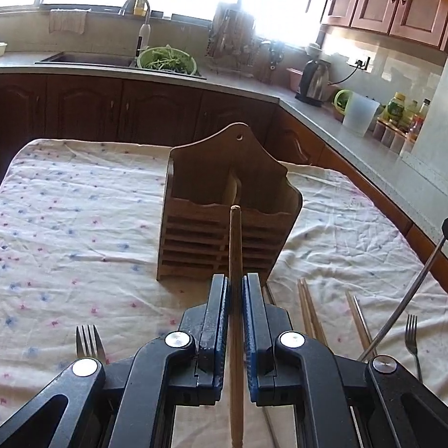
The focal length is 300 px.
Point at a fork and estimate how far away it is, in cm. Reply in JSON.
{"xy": [410, 333], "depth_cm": 35.3}
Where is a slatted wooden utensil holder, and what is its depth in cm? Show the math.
Location: (223, 170)
Edge pixels: (164, 198), (300, 209)
Size in the image = sqrt((300 - 164)^2 + (209 - 198)^2) = 136 px
Actual size: about 14.5 cm
Depth = focal length * actual size / size in the image = 300 * 14.5 / 136 = 32.0 cm
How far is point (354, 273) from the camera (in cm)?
45.1
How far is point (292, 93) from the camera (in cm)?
158.8
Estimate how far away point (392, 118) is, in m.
1.229
